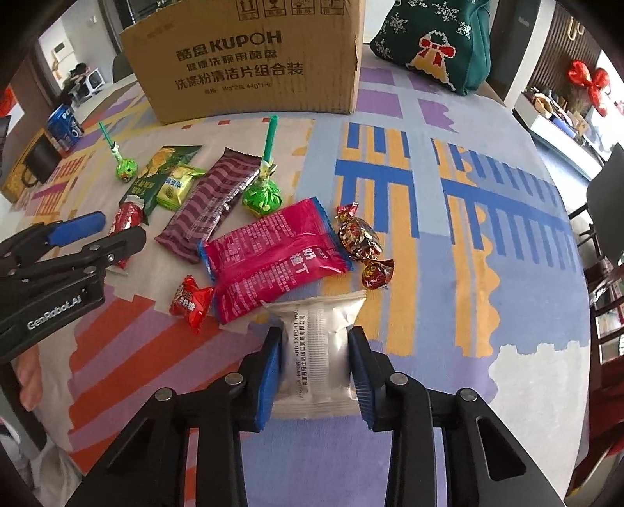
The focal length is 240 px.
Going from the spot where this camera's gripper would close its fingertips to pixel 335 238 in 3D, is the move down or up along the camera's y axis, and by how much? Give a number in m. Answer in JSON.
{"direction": "up", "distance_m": 0.055}

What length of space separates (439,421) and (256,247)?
4.77 inches

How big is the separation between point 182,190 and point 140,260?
6.4 cm

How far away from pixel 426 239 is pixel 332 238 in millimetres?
65

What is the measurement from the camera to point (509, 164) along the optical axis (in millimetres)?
181

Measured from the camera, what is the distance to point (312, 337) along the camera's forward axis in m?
0.102

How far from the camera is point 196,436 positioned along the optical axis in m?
0.106

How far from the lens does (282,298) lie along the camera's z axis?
0.443 ft

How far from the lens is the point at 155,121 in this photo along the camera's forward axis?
22.5cm

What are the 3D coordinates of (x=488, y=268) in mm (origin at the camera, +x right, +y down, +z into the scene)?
(123, 0, 140)

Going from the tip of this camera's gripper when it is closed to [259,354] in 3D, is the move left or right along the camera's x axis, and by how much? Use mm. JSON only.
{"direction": "left", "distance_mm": 24}

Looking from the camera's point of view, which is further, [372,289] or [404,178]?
[404,178]

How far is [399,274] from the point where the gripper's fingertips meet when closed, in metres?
0.061

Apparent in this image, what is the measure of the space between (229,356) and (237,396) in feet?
0.200

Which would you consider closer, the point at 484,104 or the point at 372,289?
the point at 372,289

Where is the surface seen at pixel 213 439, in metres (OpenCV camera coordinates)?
(-0.027, 0.045, 0.048)

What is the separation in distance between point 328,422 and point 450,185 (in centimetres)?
19.2

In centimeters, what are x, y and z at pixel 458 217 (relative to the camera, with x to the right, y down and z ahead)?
(10.7, -3.8, 15.5)

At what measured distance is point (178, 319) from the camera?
0.436 feet

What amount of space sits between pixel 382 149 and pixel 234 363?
0.194m

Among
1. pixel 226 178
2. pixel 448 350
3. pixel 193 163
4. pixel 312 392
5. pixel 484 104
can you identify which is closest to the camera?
pixel 312 392

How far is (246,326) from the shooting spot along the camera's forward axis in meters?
0.131

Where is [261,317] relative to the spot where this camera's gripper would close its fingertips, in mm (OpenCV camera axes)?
(-32, -8, 4)

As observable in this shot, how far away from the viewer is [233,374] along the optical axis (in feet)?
0.254

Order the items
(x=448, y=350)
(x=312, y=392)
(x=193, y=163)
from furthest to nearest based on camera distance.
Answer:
(x=193, y=163), (x=448, y=350), (x=312, y=392)

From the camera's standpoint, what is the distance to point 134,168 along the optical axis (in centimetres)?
17.8

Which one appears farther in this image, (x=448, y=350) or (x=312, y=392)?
(x=448, y=350)
